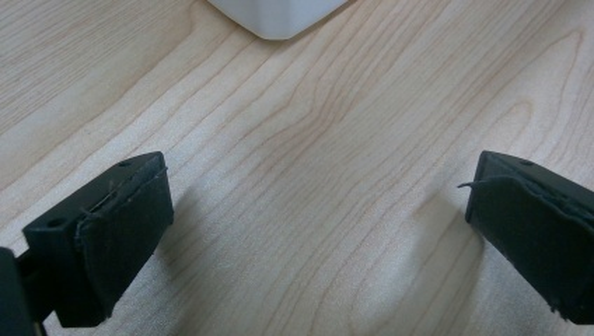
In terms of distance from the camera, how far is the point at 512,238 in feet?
0.235

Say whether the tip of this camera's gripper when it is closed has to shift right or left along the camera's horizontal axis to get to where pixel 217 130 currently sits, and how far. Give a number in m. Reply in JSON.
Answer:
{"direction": "left", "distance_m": 0.040}

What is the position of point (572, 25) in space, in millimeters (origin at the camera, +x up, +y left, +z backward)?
(63, -121, -133)

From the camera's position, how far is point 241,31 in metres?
0.136

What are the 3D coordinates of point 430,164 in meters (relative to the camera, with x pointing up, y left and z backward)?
(0.001, -0.048, -0.108)

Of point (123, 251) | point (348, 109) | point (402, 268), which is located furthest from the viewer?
point (348, 109)

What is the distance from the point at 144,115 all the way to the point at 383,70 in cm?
9.8

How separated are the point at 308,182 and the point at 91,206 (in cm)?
6.5

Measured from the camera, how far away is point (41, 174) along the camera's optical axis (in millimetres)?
111

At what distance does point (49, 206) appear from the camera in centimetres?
10.6

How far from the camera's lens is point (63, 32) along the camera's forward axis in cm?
13.8

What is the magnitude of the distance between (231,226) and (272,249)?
0.016 metres

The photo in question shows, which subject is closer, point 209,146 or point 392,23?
point 209,146

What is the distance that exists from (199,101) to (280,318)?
8.5 cm

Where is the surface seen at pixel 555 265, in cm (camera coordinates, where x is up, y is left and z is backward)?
(-2.0, -5.2, -6.1)

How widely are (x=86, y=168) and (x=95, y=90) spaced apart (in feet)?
0.117

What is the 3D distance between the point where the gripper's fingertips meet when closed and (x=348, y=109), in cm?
2.7

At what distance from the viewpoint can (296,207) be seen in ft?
0.338

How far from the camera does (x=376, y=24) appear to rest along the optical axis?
0.135m

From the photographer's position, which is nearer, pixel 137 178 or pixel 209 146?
pixel 137 178

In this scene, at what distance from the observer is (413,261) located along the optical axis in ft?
0.315

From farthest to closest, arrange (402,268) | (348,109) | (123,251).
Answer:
(348,109)
(402,268)
(123,251)

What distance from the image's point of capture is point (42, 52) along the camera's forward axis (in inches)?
5.25

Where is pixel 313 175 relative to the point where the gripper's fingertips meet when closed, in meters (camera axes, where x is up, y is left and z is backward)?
(-0.001, 0.004, 0.004)

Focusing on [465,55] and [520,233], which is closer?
[520,233]

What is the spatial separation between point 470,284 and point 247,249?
0.230 ft

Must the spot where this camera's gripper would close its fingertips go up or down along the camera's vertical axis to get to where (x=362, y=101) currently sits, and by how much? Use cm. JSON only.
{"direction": "up", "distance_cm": 2.8}
